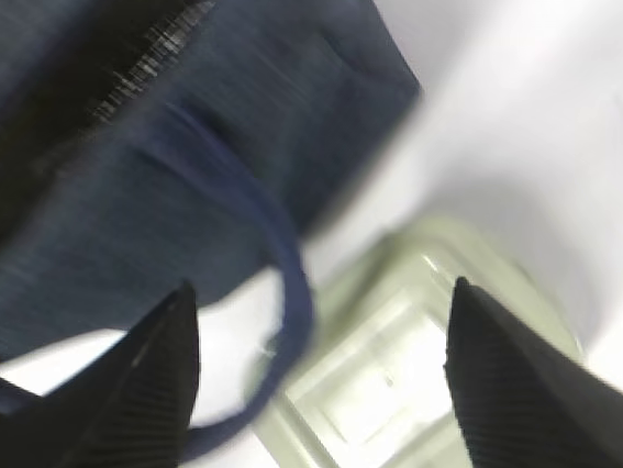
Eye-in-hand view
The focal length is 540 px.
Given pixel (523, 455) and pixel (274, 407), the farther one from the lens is pixel (274, 407).
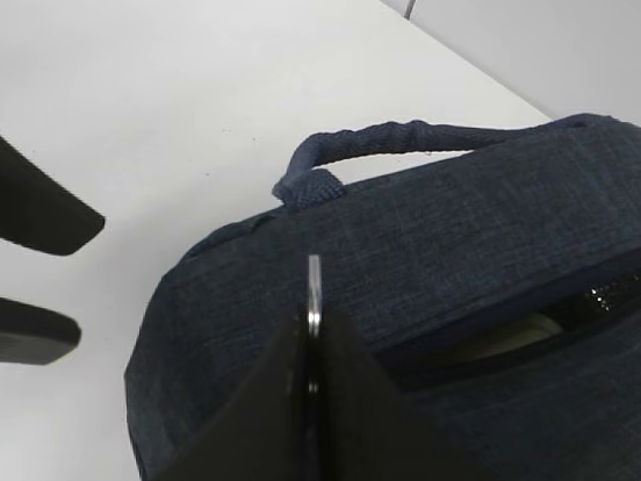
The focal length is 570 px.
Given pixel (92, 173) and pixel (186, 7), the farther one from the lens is pixel (186, 7).
